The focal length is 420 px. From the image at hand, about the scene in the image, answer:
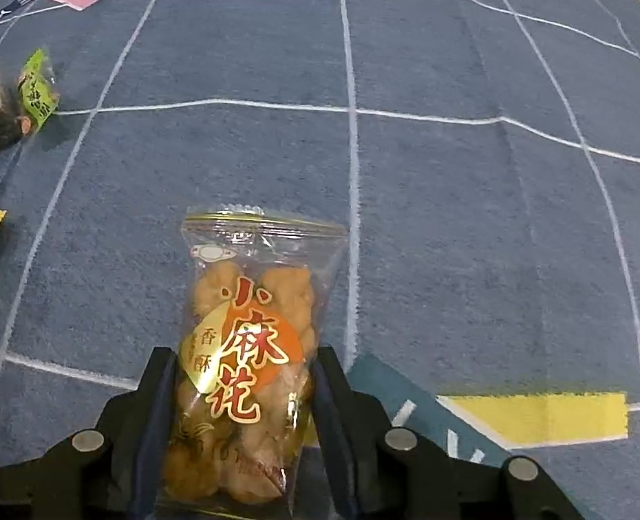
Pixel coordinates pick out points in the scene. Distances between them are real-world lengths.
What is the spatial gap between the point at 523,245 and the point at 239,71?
15.2 centimetres

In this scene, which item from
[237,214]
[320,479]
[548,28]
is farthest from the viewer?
[548,28]

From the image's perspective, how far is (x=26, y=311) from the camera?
0.131 meters

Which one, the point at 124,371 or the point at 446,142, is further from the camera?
the point at 446,142

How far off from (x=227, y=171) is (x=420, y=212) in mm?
77

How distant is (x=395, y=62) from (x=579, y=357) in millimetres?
161

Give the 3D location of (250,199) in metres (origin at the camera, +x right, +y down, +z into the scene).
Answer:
(-0.026, -0.023, 0.157)

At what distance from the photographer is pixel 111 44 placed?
206mm

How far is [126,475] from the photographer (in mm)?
65

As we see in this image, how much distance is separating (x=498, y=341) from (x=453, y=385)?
0.076ft

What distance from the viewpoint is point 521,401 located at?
12.6cm

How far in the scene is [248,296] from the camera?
0.391 ft

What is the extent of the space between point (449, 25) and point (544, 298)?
0.172 m

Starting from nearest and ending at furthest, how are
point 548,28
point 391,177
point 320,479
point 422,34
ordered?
1. point 320,479
2. point 391,177
3. point 422,34
4. point 548,28

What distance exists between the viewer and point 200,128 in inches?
6.84

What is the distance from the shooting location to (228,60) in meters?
0.197

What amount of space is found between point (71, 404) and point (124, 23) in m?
0.226

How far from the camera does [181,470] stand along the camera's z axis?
0.096 metres

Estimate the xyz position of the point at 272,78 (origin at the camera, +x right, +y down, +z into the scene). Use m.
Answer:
(-0.020, -0.088, 0.190)

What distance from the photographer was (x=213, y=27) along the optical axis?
0.211 metres

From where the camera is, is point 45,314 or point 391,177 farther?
point 391,177

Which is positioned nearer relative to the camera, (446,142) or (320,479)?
(320,479)

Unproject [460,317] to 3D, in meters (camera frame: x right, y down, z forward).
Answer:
(0.049, 0.019, 0.139)
